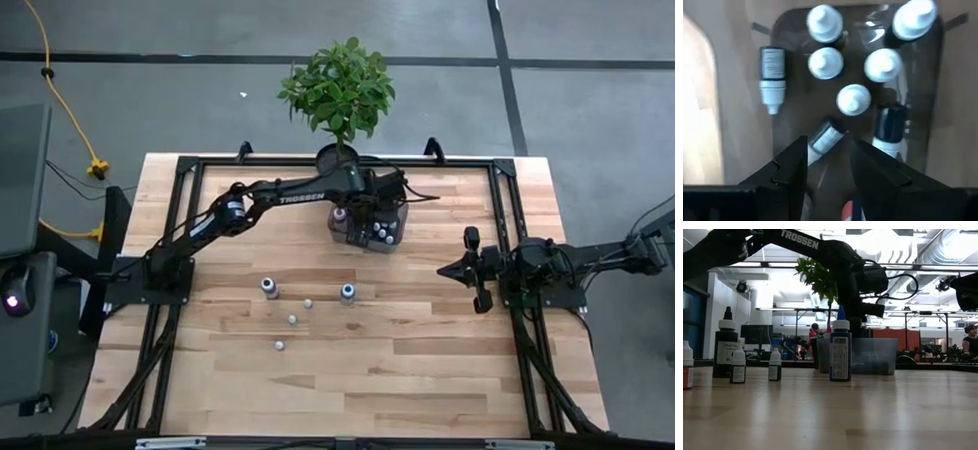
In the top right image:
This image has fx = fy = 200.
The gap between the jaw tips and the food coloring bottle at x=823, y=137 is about 31 mm.
